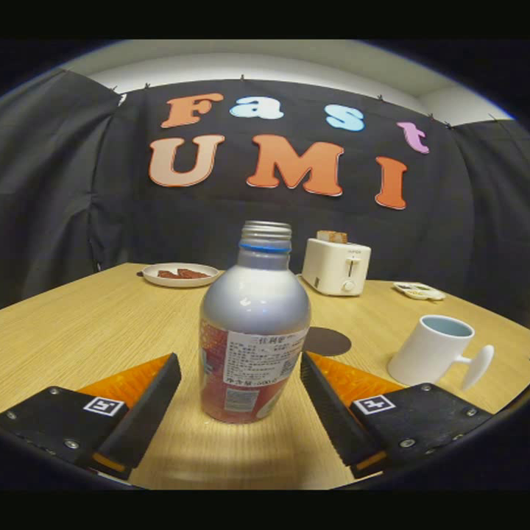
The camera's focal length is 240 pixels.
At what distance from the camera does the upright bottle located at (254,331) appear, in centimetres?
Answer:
13.1 cm
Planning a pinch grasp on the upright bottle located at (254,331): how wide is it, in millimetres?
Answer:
67 mm
